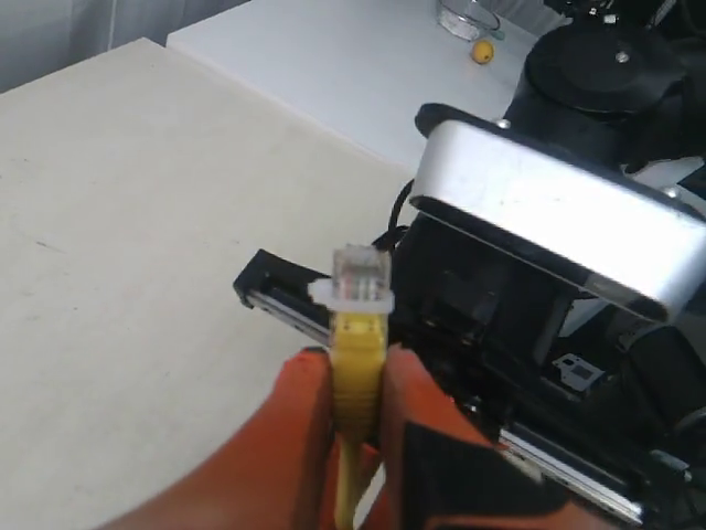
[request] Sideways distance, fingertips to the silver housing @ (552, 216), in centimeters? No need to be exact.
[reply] 6 right
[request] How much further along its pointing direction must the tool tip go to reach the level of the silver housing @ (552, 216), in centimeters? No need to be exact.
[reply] 7
